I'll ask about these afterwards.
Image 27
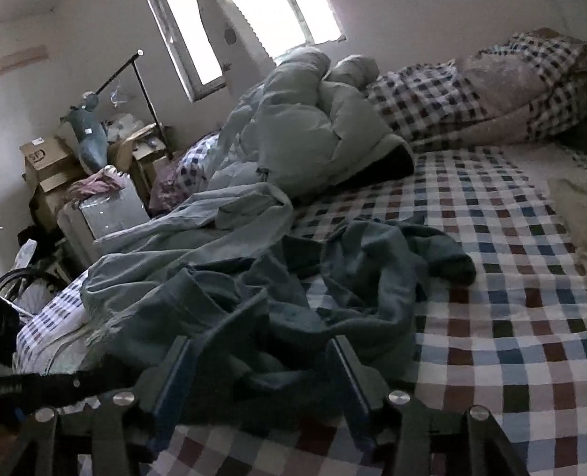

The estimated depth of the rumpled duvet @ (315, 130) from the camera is 531mm.
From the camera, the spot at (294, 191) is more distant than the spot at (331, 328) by 419mm.
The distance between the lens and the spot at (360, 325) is 168mm.
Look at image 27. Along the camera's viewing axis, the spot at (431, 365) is 199mm out.
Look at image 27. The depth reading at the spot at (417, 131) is 699mm.
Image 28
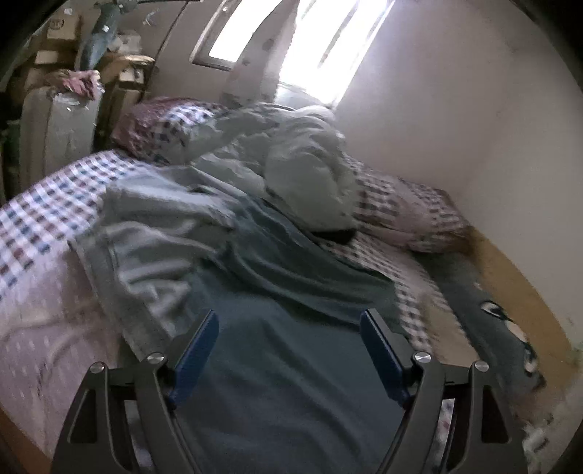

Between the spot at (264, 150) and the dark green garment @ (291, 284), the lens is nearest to the dark green garment @ (291, 284).
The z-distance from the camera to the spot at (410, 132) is 1096mm.
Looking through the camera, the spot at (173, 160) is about 668mm away.
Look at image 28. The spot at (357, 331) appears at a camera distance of 429mm.
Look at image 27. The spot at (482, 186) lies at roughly 469mm from the camera.
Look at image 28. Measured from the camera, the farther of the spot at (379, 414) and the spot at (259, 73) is the spot at (259, 73).
